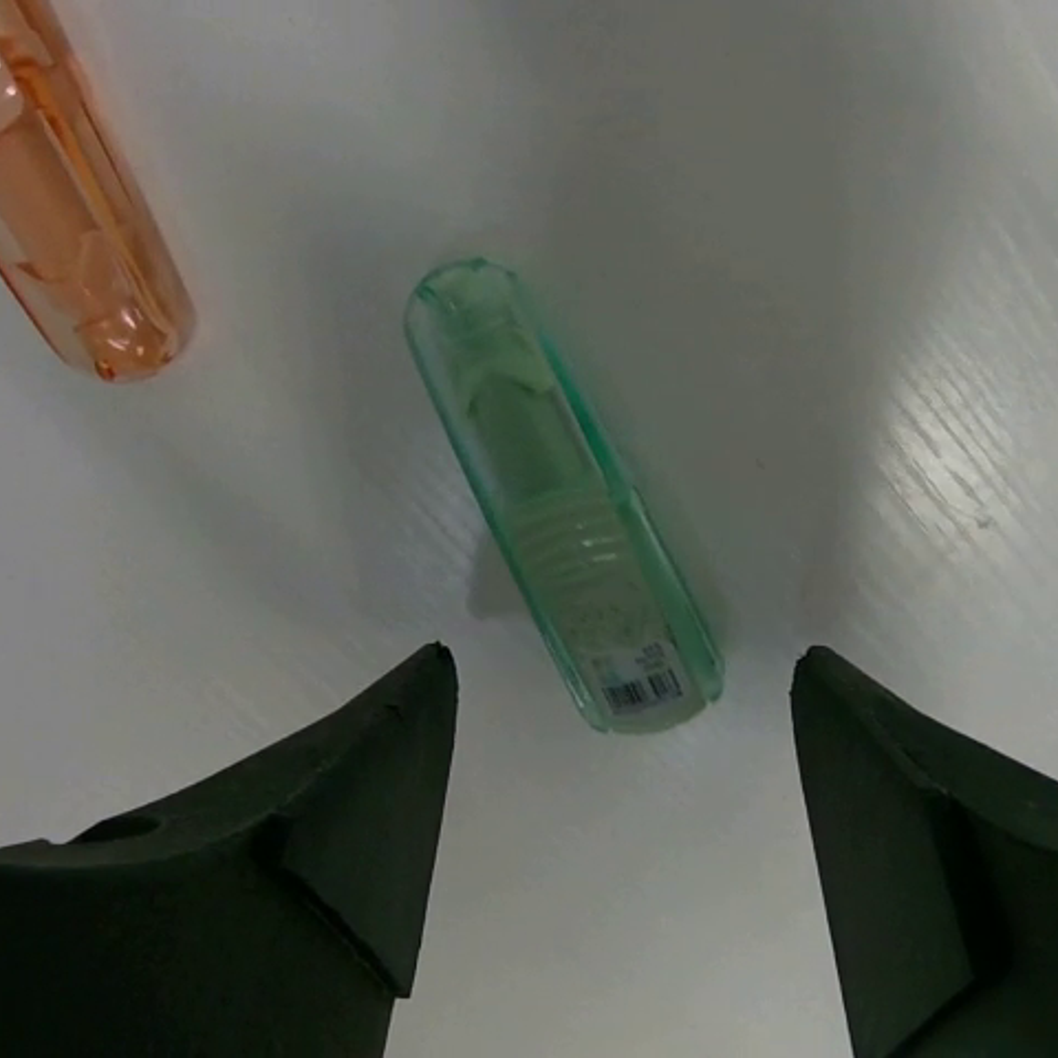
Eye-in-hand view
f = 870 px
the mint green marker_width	2.3 cm
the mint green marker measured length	8.3 cm
